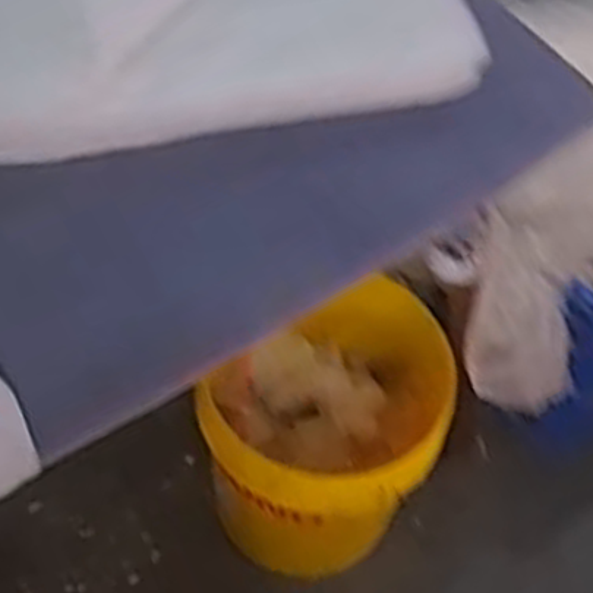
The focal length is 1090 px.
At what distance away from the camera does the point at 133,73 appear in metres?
0.991

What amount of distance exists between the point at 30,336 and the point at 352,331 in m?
0.635

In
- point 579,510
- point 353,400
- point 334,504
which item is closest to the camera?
point 334,504

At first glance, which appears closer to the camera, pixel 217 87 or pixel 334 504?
pixel 217 87

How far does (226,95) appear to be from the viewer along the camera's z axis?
1.025 m

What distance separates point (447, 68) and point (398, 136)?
3.45 inches

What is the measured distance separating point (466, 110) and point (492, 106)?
2.6cm

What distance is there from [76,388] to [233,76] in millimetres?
328

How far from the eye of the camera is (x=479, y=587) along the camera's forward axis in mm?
1456

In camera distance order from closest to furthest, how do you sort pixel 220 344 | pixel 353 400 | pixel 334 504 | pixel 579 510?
1. pixel 220 344
2. pixel 334 504
3. pixel 353 400
4. pixel 579 510

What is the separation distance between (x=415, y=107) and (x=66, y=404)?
0.446 metres

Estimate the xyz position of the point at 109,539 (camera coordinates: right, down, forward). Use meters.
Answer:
(-0.260, 0.335, 1.529)

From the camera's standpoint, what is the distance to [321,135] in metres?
1.048

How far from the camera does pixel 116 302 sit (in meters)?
0.949

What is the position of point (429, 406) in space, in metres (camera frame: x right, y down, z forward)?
(0.158, 0.130, 1.317)

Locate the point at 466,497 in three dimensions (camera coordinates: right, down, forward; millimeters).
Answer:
(238, 281, 1567)

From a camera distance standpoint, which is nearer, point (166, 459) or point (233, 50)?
point (233, 50)

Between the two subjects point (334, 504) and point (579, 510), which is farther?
point (579, 510)

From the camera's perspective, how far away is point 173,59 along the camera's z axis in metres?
0.996

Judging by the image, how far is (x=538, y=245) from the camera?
57.90 inches

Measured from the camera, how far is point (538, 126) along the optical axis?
42.15 inches

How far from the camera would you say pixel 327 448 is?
1.380 m

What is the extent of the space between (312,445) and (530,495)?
41.8cm
